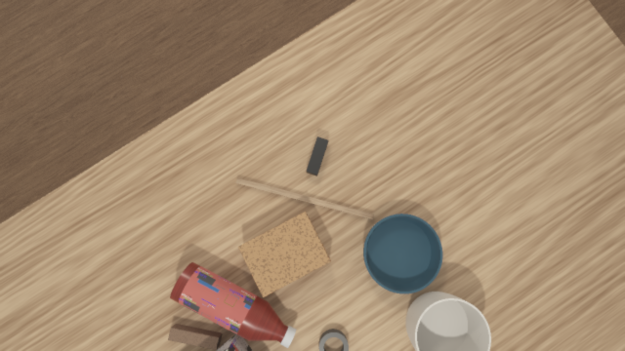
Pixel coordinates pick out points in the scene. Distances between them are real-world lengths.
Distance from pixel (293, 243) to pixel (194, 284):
16.0 centimeters
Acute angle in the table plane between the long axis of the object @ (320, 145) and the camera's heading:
19°
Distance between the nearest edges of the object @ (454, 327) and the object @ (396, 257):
1.4 centimeters
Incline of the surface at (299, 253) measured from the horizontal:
0°
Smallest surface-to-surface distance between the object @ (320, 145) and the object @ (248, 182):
3.8 centimeters
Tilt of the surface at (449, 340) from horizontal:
0°
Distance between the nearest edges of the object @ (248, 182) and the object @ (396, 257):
1.0 centimeters
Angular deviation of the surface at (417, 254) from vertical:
90°
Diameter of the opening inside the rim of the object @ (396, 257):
11.9 centimeters
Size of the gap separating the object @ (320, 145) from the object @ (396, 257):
12.4 centimeters
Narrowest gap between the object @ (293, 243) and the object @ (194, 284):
0.7 centimeters
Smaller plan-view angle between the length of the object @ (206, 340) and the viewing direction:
78°
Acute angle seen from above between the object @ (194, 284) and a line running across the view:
27°
